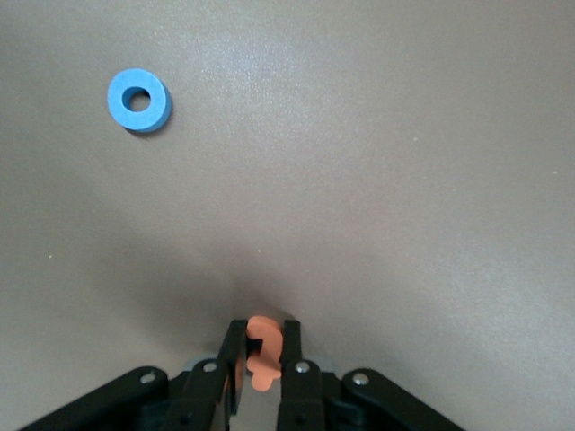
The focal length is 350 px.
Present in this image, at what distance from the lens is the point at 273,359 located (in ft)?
0.490

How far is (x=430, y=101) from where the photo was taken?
0.154 meters

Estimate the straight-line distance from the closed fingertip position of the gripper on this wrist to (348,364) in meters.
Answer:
0.039

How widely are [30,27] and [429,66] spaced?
175mm

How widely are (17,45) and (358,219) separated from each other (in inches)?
6.58

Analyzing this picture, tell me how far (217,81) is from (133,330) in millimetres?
119

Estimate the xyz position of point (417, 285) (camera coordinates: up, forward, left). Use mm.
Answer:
(-32, 159, -58)

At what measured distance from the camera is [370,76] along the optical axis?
0.501 feet

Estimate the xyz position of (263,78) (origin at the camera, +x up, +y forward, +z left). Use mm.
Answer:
(61, 152, 11)

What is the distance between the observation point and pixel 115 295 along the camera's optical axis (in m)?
0.157

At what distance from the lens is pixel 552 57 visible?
0.505ft

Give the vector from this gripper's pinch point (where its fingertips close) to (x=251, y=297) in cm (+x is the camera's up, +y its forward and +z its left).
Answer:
(2.3, -0.6, 0.7)

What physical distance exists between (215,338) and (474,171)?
14.0 centimetres

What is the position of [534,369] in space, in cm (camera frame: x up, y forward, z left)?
(-7.2, 16.2, -11.5)

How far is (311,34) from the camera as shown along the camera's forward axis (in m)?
0.151

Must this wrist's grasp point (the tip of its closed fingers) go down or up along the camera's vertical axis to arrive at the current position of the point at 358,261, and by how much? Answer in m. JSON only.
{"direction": "up", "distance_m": 0.039}

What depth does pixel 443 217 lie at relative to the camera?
0.157 meters

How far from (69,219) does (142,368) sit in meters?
0.080

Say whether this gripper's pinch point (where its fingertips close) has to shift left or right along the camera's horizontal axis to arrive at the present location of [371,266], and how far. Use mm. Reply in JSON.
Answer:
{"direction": "right", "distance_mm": 48}

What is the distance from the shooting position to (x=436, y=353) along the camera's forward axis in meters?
0.161

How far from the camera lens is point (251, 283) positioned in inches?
6.19

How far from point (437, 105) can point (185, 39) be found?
11.5cm
